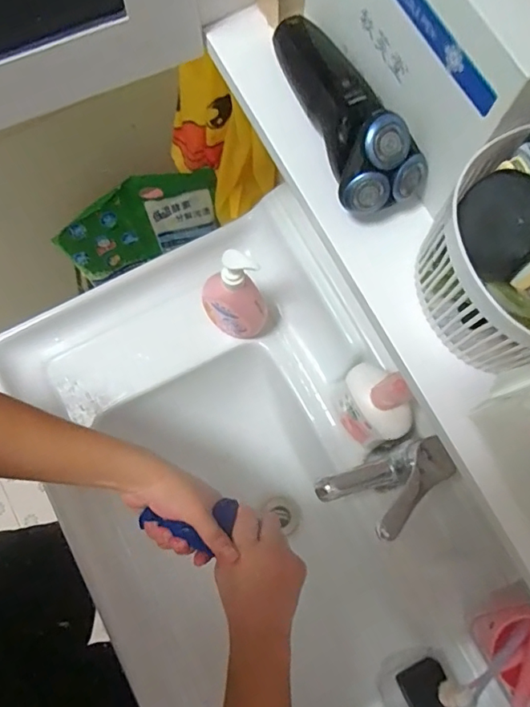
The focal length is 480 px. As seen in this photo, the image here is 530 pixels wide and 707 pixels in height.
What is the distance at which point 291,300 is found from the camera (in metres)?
0.71

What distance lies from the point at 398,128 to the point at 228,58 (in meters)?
0.17

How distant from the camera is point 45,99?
368mm

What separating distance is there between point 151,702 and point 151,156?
0.89m

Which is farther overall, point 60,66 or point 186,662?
point 186,662

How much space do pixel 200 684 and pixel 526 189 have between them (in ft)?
2.39

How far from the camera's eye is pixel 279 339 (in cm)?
69.4

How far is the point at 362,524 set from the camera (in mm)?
732

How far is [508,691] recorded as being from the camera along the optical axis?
0.46 m

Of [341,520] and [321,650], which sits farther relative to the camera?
[341,520]

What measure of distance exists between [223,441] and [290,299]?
259 millimetres

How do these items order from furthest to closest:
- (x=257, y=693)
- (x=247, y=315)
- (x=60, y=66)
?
(x=247, y=315), (x=257, y=693), (x=60, y=66)

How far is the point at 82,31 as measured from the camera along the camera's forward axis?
0.34 metres

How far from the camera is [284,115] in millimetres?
372

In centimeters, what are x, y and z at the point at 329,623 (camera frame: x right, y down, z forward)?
(9.6, 40.0, 68.7)

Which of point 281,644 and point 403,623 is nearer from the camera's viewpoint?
point 281,644

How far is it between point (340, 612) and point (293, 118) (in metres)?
0.65

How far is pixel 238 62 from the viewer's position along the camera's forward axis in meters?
0.38

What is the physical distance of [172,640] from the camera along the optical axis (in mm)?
698

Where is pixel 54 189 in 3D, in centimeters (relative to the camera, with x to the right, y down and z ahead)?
(-38.0, -29.3, 88.3)

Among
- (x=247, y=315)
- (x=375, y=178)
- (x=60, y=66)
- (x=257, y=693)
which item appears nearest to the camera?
(x=375, y=178)

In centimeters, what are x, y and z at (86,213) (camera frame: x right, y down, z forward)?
(-25.9, -20.2, 71.3)

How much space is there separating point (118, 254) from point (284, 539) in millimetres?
537
